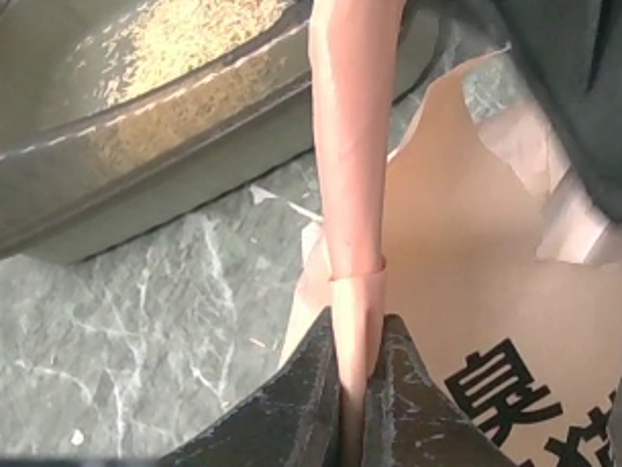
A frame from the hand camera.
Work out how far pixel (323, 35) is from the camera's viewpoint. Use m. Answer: Somewhere near 0.117 m.
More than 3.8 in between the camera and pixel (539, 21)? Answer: Yes.
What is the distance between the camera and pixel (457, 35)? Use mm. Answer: I'd say 459 mm.
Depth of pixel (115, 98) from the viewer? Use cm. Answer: Roughly 61.3 cm from the viewpoint.
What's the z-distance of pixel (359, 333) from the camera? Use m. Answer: Depth: 0.121 m.
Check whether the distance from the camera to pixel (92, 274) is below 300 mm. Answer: No.
